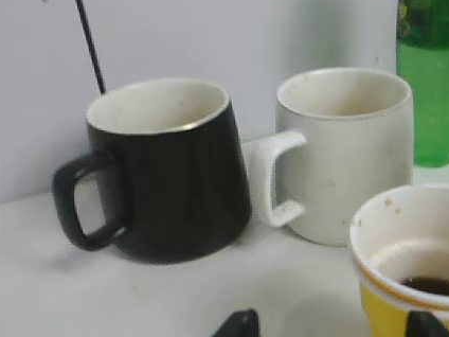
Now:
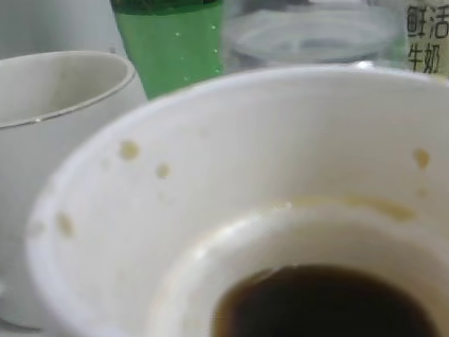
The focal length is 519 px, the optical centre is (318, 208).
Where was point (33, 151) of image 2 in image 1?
[347, 135]
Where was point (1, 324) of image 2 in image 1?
[291, 233]
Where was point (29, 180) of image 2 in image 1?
[340, 152]
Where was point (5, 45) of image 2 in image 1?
[312, 49]
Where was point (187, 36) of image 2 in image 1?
[446, 66]
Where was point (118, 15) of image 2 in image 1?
[399, 44]
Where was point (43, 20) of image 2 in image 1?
[339, 34]
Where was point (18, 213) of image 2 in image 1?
[327, 169]
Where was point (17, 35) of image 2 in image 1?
[321, 43]
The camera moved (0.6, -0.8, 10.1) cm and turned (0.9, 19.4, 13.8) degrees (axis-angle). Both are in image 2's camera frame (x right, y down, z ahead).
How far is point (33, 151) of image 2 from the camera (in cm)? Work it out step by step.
In image 1: (347, 135)
Lens distortion: small
With the camera's turn undone = (347, 135) rotated by (-0.9, -19.4, -13.8) degrees = (151, 157)
Disparity in x = 151 − 33 = 118 px
Pixels from centre = 151 − 318 = -167 px
Depth = (focal length × move right − pixels from centre × move ahead) ÷ disparity = (519 × 0.6 − (-167) × 10.1) ÷ 118 = (311.4 − (-1686.7)) ÷ 118 = 1998.1 ÷ 118 = 16.9 cm
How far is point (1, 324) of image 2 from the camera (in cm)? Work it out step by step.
In image 1: (291, 233)
Lens distortion: small
With the camera's turn undone = (291, 233) rotated by (-0.9, -19.4, -13.8) degrees = (115, 272)
Disparity in x = 115 − 1 = 114 px
Pixels from centre = 115 − 318 = -203 px
Depth = (focal length × move right − pixels from centre × move ahead) ÷ disparity = (519 × 0.6 − (-203) × 10.1) ÷ 114 = (311.4 − (-2050.3)) ÷ 114 = 2361.7 ÷ 114 = 20.7 cm
